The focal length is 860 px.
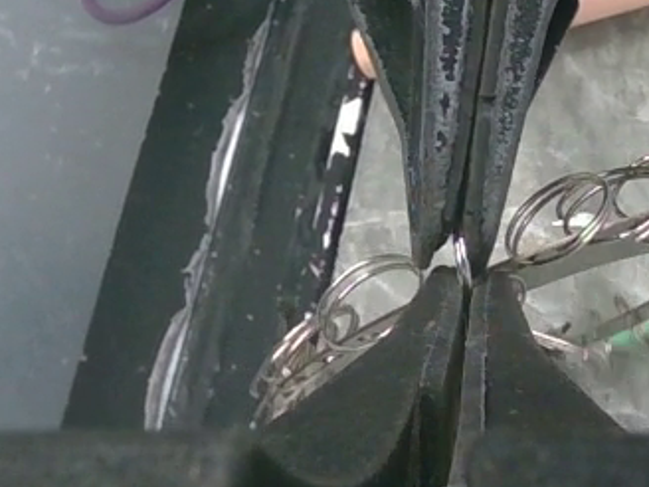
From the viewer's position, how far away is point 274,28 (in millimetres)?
457

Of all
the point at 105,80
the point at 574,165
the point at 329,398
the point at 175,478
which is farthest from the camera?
the point at 105,80

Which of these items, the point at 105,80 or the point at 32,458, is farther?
the point at 105,80

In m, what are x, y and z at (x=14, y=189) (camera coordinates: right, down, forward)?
(-0.162, -0.031, 0.502)

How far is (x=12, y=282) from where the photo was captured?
19.01 inches

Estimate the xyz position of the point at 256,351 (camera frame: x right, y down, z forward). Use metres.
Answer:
(-0.029, 0.049, 0.412)

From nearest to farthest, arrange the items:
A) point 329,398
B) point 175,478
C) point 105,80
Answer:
point 175,478 < point 329,398 < point 105,80

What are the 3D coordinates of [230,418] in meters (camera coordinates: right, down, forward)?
(-0.039, 0.078, 0.409)

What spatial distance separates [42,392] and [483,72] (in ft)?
1.225

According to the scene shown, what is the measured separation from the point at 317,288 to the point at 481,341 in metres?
0.304

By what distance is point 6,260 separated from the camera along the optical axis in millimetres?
490

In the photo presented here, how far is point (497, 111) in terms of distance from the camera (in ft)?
0.426

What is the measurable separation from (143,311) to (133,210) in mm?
54

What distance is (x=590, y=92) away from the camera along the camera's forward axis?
0.377 meters

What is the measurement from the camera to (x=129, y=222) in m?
0.460

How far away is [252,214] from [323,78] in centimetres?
7.7

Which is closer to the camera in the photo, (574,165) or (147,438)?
(147,438)

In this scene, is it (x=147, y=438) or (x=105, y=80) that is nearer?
(x=147, y=438)

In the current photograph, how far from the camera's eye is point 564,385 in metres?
0.090

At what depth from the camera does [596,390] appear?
34.2 centimetres

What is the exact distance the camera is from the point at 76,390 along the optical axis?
44.5cm

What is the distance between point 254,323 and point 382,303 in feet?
0.205

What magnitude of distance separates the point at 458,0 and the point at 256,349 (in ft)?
0.988
